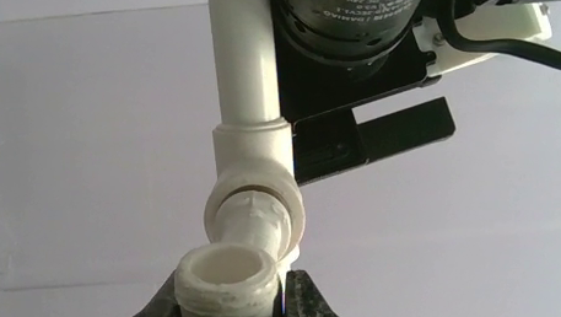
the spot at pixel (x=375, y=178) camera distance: 77.1 centimetres
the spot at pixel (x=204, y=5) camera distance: 83.4 centimetres
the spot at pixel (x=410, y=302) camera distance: 72.3 centimetres
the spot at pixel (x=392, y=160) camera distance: 78.0 centimetres
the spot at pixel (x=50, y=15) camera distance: 81.1 centimetres
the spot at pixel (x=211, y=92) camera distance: 79.7 centimetres
